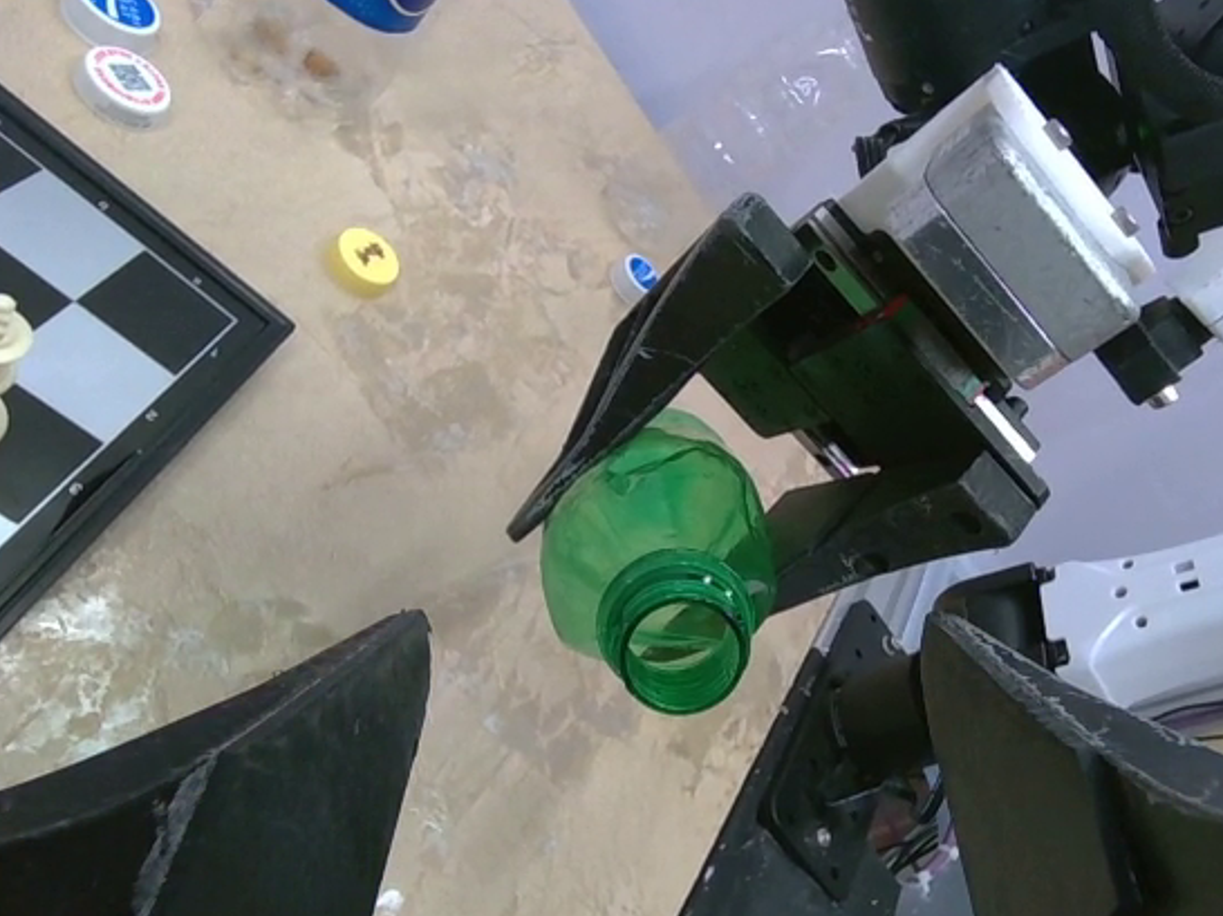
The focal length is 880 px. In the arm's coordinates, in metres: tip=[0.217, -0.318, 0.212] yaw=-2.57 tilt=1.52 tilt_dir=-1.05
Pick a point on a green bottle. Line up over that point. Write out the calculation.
Green bottle: pixel (657, 565)
Spot straight below the gripper: (212, 862)
Gap right in the image ~ 0.007 m
Gap up in the image ~ 0.024 m
Image right, in the arm's axes = (cos(yaw), sin(yaw)) = (cos(-2.57), sin(-2.57)) = (-0.841, -0.541)
Image up, in the arm's axes = (-sin(yaw), cos(yaw)) = (0.541, -0.841)
Move = gap right * image right + gap up * image up = 0.007 * (-0.841, -0.541) + 0.024 * (0.541, -0.841) = (0.007, -0.024) m
New position = tip + move = (0.217, -0.318) + (0.007, -0.024) = (0.224, -0.342) m
Distance to move = sqrt(0.007**2 + (-0.024)**2) = 0.025 m
Lined up before the move (within 0.02 m)? 0.025 >= 0.02, so no
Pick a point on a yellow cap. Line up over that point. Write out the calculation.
Yellow cap: pixel (363, 263)
Spot straight below the gripper: (212, 862)
Gap right in the image ~ -0.025 m, after correcting for the viewing angle (in raw pixels, the point is right of the landing spot)
Gap up in the image ~ 0.247 m
Image right, in the arm's axes = (cos(yaw), sin(yaw)) = (cos(-2.57), sin(-2.57)) = (-0.841, -0.541)
Image up, in the arm's axes = (-sin(yaw), cos(yaw)) = (0.541, -0.841)
Move = gap right * image right + gap up * image up = -0.025 * (-0.841, -0.541) + 0.247 * (0.541, -0.841) = (0.155, -0.194) m
New position = tip + move = (0.217, -0.318) + (0.155, -0.194) = (0.372, -0.512) m
Distance to move = sqrt(0.155**2 + (-0.194)**2) = 0.248 m
Lined up before the move (within 0.02 m)? 0.248 >= 0.02, so no
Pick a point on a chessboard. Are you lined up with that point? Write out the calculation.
Chessboard: pixel (151, 334)
Spot straight below the gripper: (212, 862)
Gap right in the image ~ -0.081 m
Gap up in the image ~ 0.147 m
Image right, in the arm's axes = (cos(yaw), sin(yaw)) = (cos(-2.57), sin(-2.57)) = (-0.841, -0.541)
Image up, in the arm's axes = (-sin(yaw), cos(yaw)) = (0.541, -0.841)
Move = gap right * image right + gap up * image up = -0.081 * (-0.841, -0.541) + 0.147 * (0.541, -0.841) = (0.148, -0.080) m
New position = tip + move = (0.217, -0.318) + (0.148, -0.080) = (0.365, -0.398) m
Distance to move = sqrt(0.148**2 + (-0.080)**2) = 0.168 m
Lined up (within 0.02 m)? 0.168 >= 0.02, so no
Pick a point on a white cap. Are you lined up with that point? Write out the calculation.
White cap: pixel (115, 81)
Spot straight below the gripper: (212, 862)
Gap right in the image ~ -0.132 m
Gap up in the image ~ 0.254 m
Image right, in the arm's axes = (cos(yaw), sin(yaw)) = (cos(-2.57), sin(-2.57)) = (-0.841, -0.541)
Image up, in the arm's axes = (-sin(yaw), cos(yaw)) = (0.541, -0.841)
Move = gap right * image right + gap up * image up = -0.132 * (-0.841, -0.541) + 0.254 * (0.541, -0.841) = (0.248, -0.142) m
New position = tip + move = (0.217, -0.318) + (0.248, -0.142) = (0.465, -0.460) m
Distance to move = sqrt(0.248**2 + (-0.142)**2) = 0.286 m
Lined up (within 0.02 m)? 0.286 >= 0.02, so no
